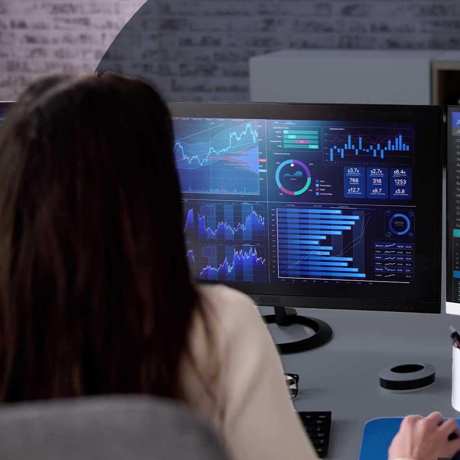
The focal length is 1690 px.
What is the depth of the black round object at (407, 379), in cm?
278.3
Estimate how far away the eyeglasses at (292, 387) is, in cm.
277.1
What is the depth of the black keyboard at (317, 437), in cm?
262.6
